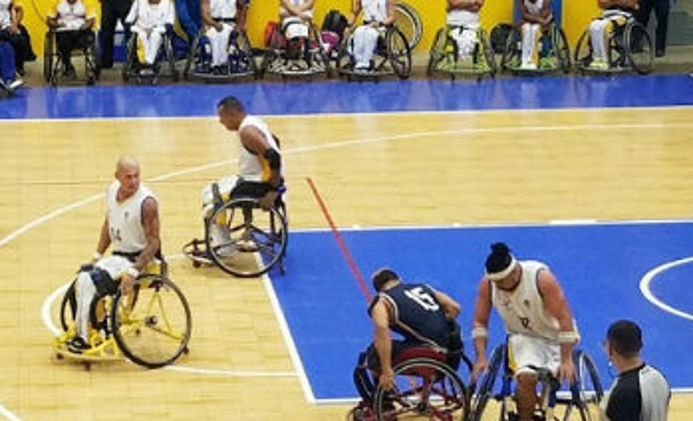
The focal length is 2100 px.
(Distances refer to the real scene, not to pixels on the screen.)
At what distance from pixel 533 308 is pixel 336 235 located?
5827 millimetres

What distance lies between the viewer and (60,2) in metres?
26.4

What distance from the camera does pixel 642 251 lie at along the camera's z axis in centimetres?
1935

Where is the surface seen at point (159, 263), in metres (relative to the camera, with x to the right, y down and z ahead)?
(-1.46, 0.41, 16.46)

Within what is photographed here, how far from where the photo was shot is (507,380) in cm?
1445

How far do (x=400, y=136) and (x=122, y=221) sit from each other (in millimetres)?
8054

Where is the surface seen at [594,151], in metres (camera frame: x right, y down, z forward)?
(2.73, -0.64, 23.15)

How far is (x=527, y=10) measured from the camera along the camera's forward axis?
27.4m

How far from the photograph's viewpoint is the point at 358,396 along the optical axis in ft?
51.0

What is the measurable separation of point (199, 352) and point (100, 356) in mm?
849

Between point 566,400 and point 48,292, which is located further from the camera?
point 48,292

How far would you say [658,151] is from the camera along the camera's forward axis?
915 inches

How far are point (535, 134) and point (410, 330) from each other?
32.8ft

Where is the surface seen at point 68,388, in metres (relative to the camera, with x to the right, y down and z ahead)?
(-2.08, 1.33, 15.74)

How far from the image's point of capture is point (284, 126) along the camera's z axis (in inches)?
959

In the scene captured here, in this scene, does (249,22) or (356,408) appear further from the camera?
(249,22)

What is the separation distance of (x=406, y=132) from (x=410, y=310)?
9879 mm

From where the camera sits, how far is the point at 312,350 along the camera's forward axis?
16626 mm

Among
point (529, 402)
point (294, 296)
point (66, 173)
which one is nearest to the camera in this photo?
point (529, 402)

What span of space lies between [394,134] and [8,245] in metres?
5.94

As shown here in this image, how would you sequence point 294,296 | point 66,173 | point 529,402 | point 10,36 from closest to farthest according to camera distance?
point 529,402
point 294,296
point 66,173
point 10,36

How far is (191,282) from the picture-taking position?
18.4 meters

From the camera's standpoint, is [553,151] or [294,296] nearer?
[294,296]
